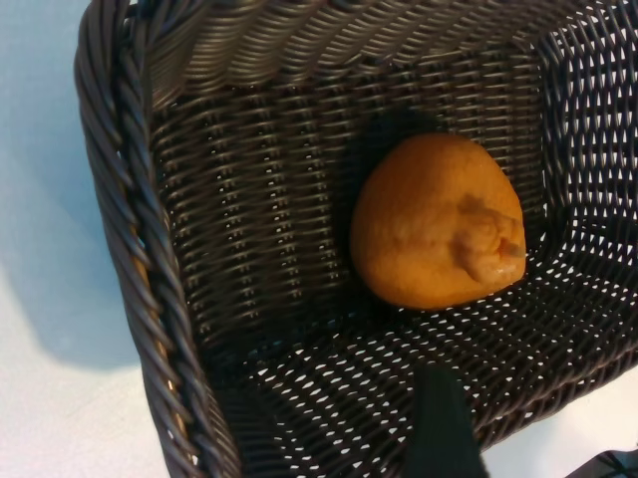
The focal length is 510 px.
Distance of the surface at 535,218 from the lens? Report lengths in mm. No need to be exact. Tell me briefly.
216 mm, roughly.

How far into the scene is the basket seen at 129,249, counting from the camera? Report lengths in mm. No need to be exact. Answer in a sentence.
It's 98 mm away.

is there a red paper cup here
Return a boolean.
False

